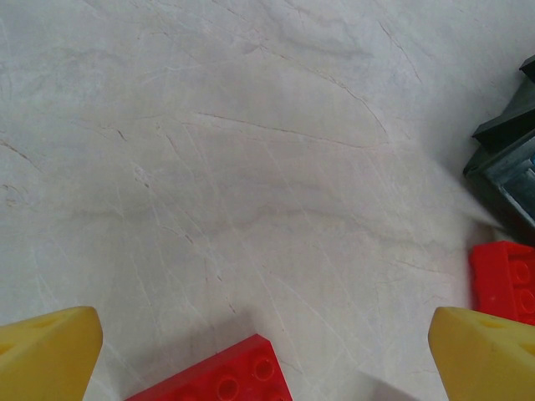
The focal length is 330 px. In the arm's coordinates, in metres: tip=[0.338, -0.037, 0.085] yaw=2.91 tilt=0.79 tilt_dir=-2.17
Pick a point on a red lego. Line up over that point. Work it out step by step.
Red lego: pixel (244, 372)
Spot straight below the gripper: (215, 312)
Gap right in the image ≈ 0.007 m
Gap up in the image ≈ -0.023 m
Image right, in the arm's axes = (cos(yaw), sin(yaw)) = (cos(2.91), sin(2.91)) = (-0.973, 0.230)
Image up, in the arm's axes = (-sin(yaw), cos(yaw)) = (-0.230, -0.973)
Move = gap right × image right + gap up × image up = 0.007 × (-0.973, 0.230) + (-0.023) × (-0.230, -0.973) = (-0.002, 0.024) m
Target = tip + move = (0.338, -0.037) + (-0.002, 0.024) = (0.336, -0.013) m
Length of the move = √((-0.002)² + 0.024²) = 0.024 m
Lined up already (within 0.02 m)? 0.024 ≥ 0.02, so no
